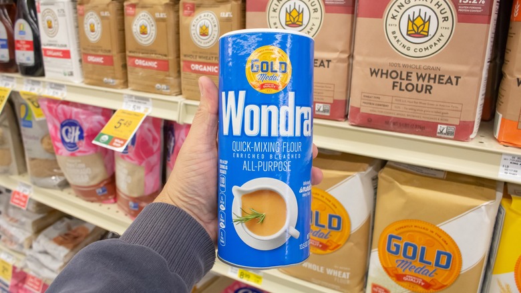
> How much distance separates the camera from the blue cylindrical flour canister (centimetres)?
46.0 centimeters.
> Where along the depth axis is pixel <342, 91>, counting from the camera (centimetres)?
59.0 centimeters.
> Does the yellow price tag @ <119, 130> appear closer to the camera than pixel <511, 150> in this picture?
No.
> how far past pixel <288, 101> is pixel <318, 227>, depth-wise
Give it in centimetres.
18.3 centimeters.
